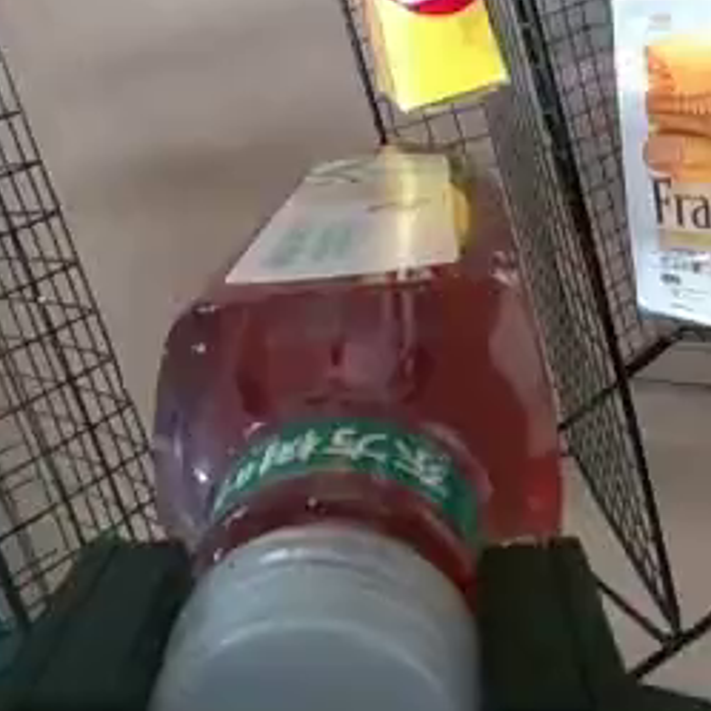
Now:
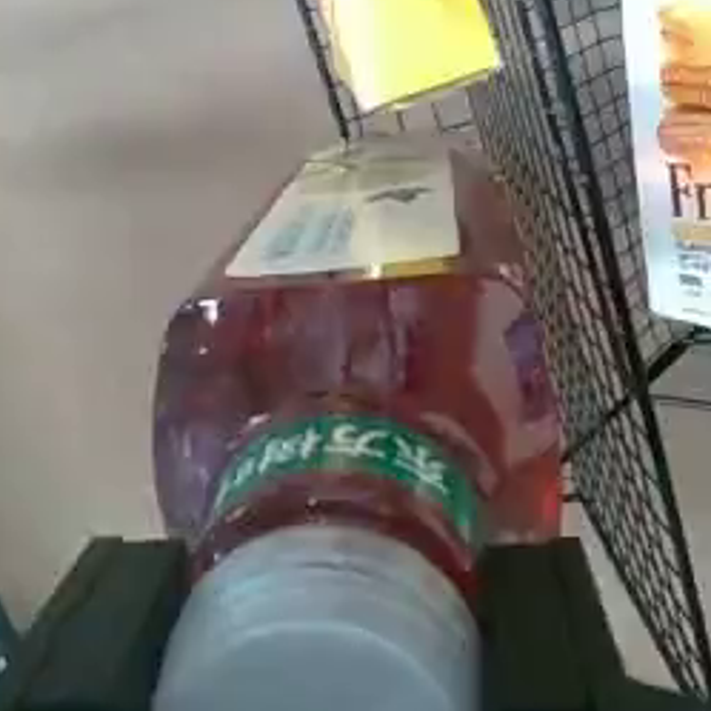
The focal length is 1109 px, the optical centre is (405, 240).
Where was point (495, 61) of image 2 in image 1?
[505, 81]
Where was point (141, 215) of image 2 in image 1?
[191, 233]
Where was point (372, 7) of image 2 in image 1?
[412, 33]
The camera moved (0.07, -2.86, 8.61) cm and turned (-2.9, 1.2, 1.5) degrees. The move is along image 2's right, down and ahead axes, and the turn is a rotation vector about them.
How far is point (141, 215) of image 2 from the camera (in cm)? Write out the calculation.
Match in image 1: (191, 233)
Lens distortion: small
With the camera's turn undone = (191, 233) rotated by (2.9, -1.2, -1.5) degrees = (166, 183)
Shift in y = 183 - 215 = -32 px
Pixels from centre = 183 - 240 = -57 px
Depth = (focal length × move down - pixels from centre × move ahead) / shift = (1109 × (-2.86) - (-57) × 8.61) / (-32) = (-3171.74 - (-490.77)) / (-32) = -2680.97 / (-32) = 83.8 cm
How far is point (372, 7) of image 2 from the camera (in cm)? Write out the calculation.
Match in image 1: (412, 33)
Lens distortion: small
With the camera's turn undone = (412, 33) rotated by (2.9, -1.2, -1.5) degrees = (382, -26)
Shift in y = -26 - 7 = -33 px
Pixels from centre = -26 - 240 = -266 px
Depth = (focal length × move down - pixels from centre × move ahead) / shift = (1109 × (-2.86) - (-266) × 8.61) / (-33) = (-3171.74 - (-2290.26)) / (-33) = -881.48 / (-33) = 26.7 cm
